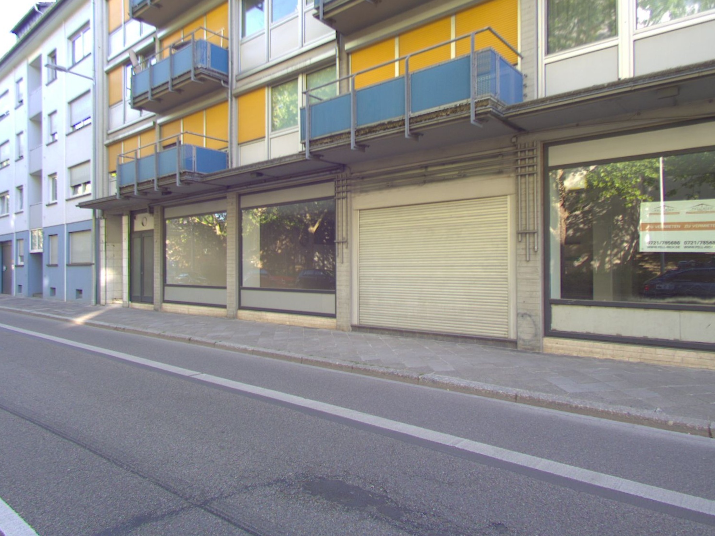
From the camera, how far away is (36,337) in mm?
10881

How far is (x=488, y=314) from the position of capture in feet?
28.4

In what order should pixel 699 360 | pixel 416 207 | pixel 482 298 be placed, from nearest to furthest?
pixel 699 360, pixel 482 298, pixel 416 207

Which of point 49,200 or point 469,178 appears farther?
point 49,200

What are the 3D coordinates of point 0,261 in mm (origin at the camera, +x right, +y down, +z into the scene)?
(-21375, -407, 27486)

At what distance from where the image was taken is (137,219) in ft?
54.3

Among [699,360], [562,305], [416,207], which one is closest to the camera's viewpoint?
[699,360]

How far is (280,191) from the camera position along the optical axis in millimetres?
11916

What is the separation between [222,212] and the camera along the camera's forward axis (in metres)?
13.4

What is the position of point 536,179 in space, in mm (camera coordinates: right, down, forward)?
(2916, -1407, 8036)

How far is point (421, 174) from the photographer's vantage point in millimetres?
9420

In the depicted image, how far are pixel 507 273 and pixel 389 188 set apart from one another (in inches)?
115

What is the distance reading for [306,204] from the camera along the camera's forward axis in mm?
11998

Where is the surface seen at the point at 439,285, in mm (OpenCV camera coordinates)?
(1543, 324, 9202)

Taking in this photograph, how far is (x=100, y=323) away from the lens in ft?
44.4

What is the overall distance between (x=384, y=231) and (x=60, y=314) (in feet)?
41.5

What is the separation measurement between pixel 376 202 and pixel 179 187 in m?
5.92

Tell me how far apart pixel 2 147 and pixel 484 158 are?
97.1ft

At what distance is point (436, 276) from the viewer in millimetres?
9259

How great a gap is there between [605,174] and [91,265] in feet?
59.3

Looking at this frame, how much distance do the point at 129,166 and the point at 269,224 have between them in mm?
6329

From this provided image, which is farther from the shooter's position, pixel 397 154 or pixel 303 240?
pixel 303 240

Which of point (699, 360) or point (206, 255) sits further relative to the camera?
point (206, 255)
